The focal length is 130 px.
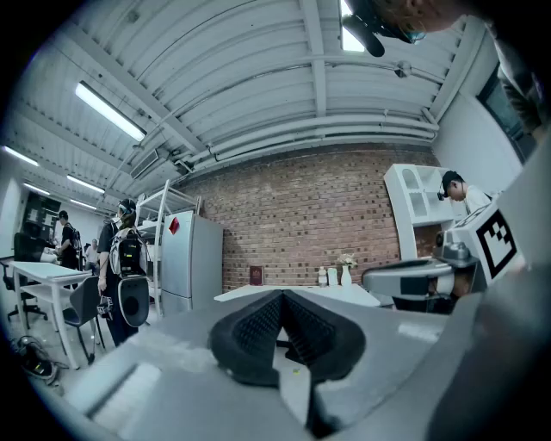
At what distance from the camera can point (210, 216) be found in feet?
5.925

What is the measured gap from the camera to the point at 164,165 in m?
1.701

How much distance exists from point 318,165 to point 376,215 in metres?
0.936

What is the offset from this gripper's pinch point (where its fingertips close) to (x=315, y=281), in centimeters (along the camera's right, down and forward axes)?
(37.2, 54.7, 115.5)

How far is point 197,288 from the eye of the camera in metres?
1.077

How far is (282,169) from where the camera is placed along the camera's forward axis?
1.682m

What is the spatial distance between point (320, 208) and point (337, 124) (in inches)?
43.66

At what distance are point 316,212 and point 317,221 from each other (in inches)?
4.38

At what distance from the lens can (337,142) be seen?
5.115ft

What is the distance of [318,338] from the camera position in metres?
0.063

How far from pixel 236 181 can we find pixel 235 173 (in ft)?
0.501

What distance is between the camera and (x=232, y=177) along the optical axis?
187.5cm

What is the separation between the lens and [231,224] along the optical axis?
1.681 meters

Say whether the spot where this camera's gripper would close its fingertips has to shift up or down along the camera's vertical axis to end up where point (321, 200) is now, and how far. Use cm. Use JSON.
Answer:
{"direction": "up", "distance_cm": 32.5}

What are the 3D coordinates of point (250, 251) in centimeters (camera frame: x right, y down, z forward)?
(-33.6, 34.0, 152.1)

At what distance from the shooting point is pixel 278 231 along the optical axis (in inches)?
58.94

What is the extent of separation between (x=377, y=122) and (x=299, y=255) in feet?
6.452

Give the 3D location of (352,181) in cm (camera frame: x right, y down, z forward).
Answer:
(88.8, -51.3, 141.1)

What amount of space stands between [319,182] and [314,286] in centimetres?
118.8

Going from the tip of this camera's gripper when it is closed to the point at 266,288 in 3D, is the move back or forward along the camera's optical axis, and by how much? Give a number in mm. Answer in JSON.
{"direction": "forward", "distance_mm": 1115}

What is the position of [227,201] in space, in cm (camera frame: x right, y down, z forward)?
(-73.6, -31.2, 178.3)

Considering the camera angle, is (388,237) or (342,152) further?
(342,152)

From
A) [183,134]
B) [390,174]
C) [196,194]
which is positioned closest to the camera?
[390,174]

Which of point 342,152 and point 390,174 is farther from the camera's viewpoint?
point 342,152

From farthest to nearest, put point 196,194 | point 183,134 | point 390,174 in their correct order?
point 196,194
point 183,134
point 390,174

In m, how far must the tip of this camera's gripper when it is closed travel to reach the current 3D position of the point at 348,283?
1.259

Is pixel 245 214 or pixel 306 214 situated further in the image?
pixel 245 214
